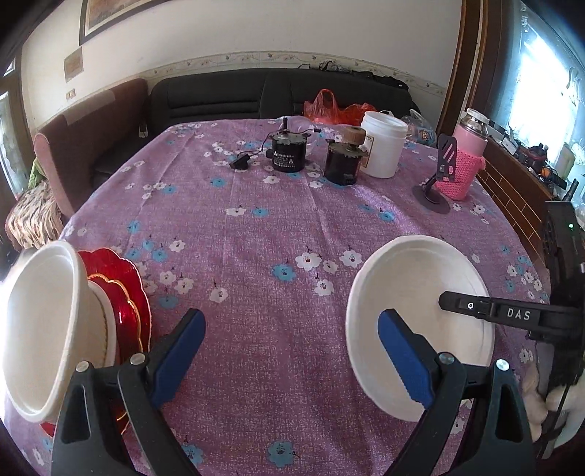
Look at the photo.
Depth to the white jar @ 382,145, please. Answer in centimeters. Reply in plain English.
33.3 centimetres from the camera.
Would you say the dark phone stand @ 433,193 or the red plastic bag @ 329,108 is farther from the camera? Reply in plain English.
The red plastic bag.
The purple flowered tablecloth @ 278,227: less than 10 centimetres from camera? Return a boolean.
false
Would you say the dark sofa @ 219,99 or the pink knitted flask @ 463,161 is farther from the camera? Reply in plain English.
The more distant is the dark sofa.
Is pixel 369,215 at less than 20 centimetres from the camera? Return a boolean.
false
